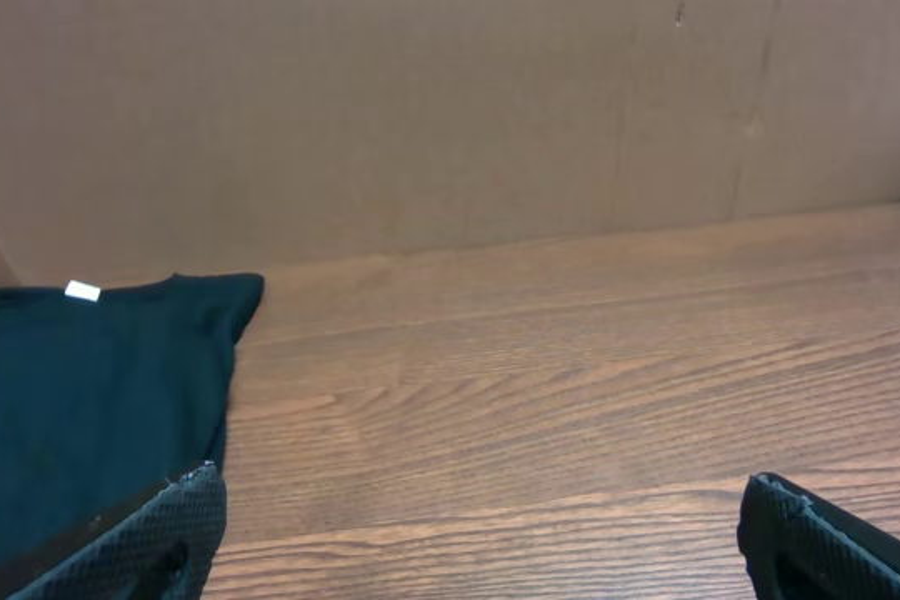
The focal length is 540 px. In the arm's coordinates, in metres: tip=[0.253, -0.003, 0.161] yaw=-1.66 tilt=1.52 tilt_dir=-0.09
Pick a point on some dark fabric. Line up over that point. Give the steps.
Dark fabric: pixel (90, 380)
Where the gripper would land: below the picture
Gap right in the picture ≈ -0.282 m
Gap up in the picture ≈ 0.232 m
Picture right, in the arm's axes = (cos(yaw), sin(yaw)) = (cos(-1.66), sin(-1.66)) = (-0.089, -0.996)
Picture up, in the arm's axes = (-sin(yaw), cos(yaw)) = (0.996, -0.089)
Move = gap right × picture right + gap up × picture up = -0.282 × (-0.089, -0.996) + 0.232 × (0.996, -0.089) = (0.256, 0.260) m
Goal = tip + move = (0.253, -0.003) + (0.256, 0.260) = (0.509, 0.257) m
Length of the move = √(0.256² + 0.260²) = 0.365 m
Already lined up (within 0.02 m)? 0.365 ≥ 0.02, so no
